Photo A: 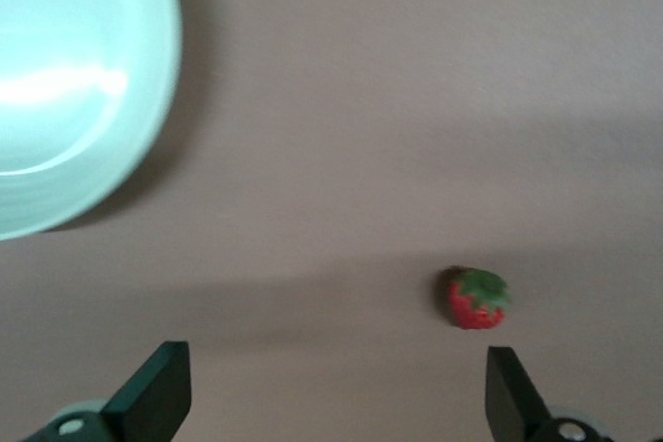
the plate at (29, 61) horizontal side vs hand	left
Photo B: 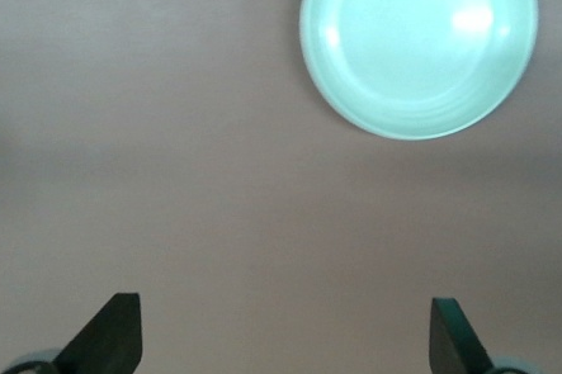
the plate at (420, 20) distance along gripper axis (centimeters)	28.7
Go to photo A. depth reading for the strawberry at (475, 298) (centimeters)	25.7
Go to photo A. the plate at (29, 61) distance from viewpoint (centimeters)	24.8
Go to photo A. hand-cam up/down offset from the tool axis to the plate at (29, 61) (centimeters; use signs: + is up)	+11.5
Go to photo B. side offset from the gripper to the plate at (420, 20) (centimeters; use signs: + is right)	+10.2
